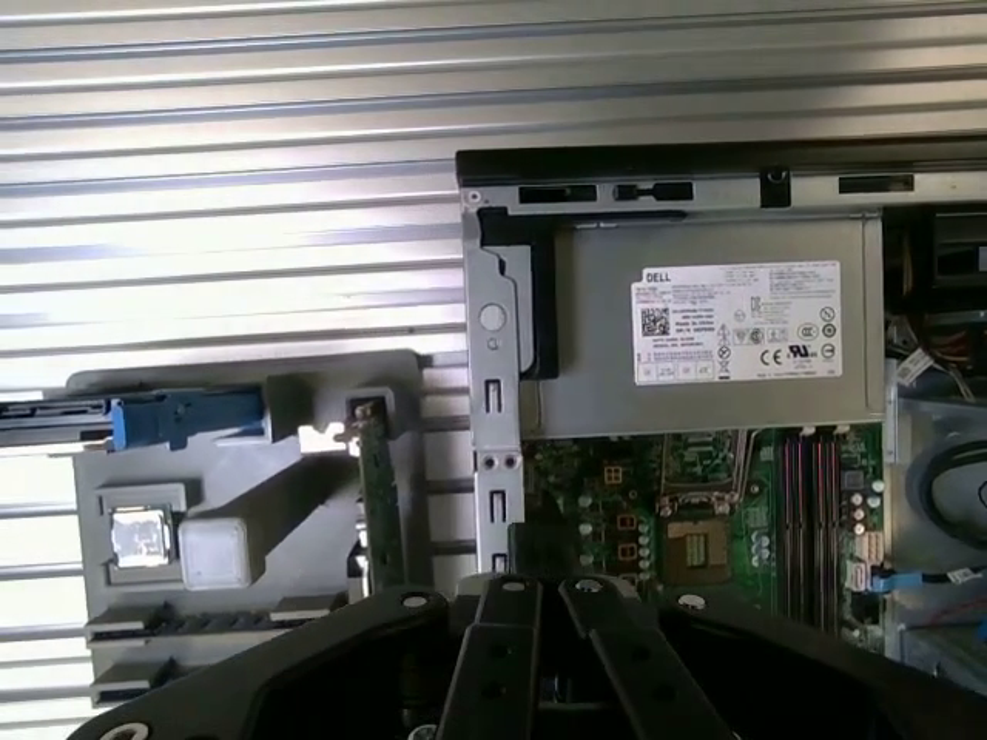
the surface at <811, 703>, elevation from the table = 290 mm
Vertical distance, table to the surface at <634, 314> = 155 mm
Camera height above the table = 378 mm
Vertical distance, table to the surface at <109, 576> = 16 mm
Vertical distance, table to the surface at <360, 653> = 284 mm
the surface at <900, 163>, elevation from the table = 164 mm
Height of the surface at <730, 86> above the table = 0 mm
